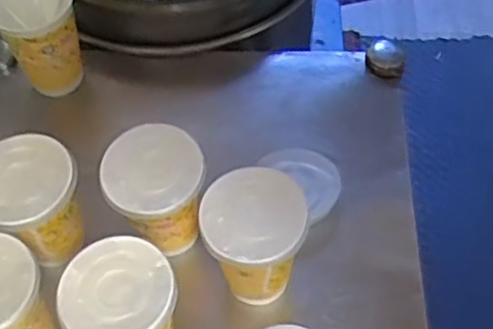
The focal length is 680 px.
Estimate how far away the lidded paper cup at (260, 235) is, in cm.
53.3
